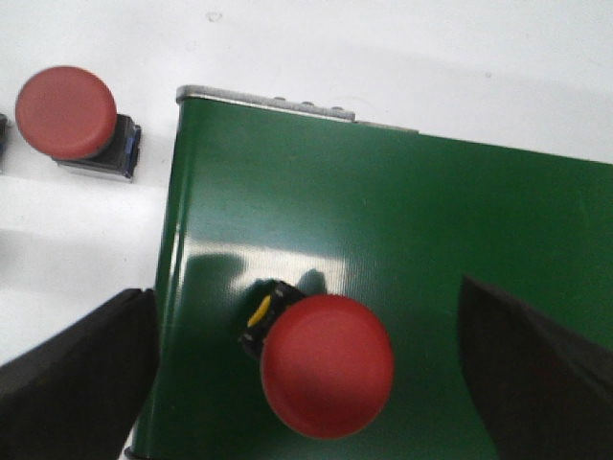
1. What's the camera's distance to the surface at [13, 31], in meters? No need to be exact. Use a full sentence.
Measured from the camera, the surface at [13, 31] is 0.26 m away.
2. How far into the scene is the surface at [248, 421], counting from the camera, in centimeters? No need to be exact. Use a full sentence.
The surface at [248, 421] lies at roughly 20 cm from the camera.
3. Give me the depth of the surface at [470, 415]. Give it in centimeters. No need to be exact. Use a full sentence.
From where the picture was taken, the surface at [470, 415] is about 21 cm away.
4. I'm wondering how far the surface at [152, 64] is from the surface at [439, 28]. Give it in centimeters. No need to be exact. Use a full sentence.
The straight-line distance between the surface at [439, 28] and the surface at [152, 64] is 18 cm.
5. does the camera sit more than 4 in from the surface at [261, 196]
yep
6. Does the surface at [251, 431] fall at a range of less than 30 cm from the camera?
yep
